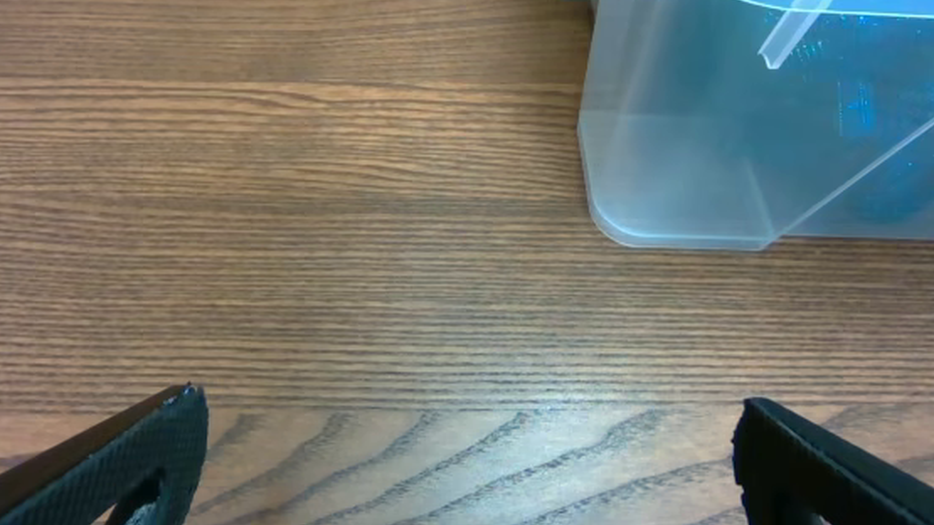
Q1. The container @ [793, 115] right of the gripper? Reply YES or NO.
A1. YES

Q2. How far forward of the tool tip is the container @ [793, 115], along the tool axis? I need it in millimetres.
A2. Close to 84mm.

